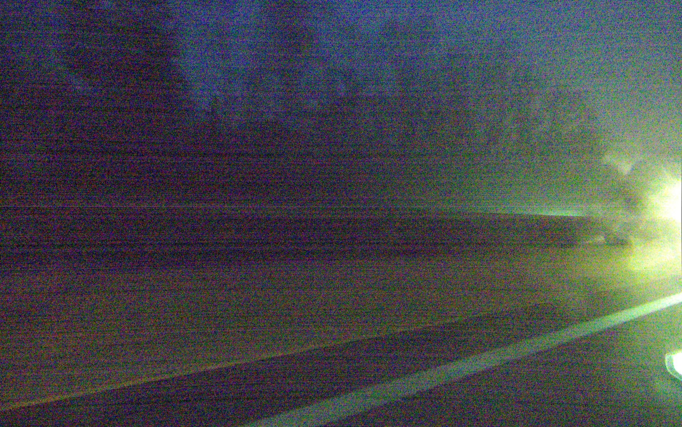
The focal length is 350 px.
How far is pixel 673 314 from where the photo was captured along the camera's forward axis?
5.61 m

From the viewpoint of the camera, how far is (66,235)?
3.88 m

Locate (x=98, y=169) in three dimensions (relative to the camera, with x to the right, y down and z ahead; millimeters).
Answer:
(-19741, -3604, 28166)

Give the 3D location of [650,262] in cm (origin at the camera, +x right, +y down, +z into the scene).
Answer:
(859, 124, 978)

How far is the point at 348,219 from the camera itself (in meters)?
6.35

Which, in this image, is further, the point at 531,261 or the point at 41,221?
the point at 531,261

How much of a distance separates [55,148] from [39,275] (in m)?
32.4

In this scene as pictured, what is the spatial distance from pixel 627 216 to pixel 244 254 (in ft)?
50.0

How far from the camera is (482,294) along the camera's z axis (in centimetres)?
571

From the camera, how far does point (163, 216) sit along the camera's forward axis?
15.5ft

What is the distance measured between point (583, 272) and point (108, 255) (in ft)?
28.5

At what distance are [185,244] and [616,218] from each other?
14.6 meters

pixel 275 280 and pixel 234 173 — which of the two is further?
pixel 234 173

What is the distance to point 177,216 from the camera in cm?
481

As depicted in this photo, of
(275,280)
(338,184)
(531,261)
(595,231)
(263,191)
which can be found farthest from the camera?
(338,184)

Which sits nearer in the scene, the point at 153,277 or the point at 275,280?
the point at 153,277

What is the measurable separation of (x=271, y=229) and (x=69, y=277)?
259 centimetres

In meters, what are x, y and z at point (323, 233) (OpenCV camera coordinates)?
(-0.31, 0.26, 5.51)

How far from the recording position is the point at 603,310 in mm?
5675

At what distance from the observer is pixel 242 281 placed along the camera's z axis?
3775mm

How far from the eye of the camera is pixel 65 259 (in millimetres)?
3489

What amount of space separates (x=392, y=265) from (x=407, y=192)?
39814mm

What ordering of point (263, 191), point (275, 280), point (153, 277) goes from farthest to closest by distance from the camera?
point (263, 191) > point (275, 280) > point (153, 277)
